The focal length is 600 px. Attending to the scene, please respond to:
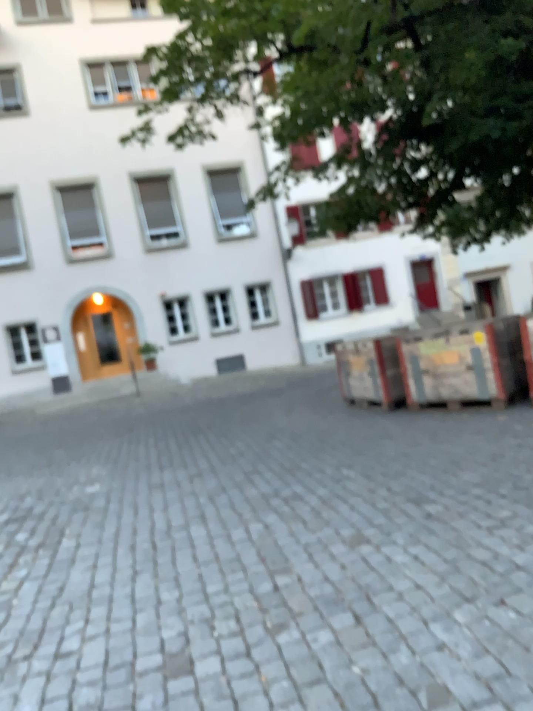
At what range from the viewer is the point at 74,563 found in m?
3.85

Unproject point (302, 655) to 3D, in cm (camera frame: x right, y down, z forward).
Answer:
(15, 123, 241)

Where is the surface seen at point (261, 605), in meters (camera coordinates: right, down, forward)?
(-0.02, 1.23, 2.88)

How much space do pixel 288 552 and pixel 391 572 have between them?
26.8 inches

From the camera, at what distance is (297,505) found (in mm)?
4344

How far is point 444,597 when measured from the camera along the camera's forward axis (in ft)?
8.82

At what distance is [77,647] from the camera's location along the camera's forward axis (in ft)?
9.08

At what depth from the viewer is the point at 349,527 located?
3.73 meters

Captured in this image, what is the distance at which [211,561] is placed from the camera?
354 centimetres

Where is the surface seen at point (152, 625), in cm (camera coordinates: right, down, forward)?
(-53, 132, 286)

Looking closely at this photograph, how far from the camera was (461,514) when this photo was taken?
3.67 meters

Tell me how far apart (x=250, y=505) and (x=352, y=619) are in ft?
6.47

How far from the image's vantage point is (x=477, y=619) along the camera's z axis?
2469 mm

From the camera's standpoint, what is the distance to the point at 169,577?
3379mm
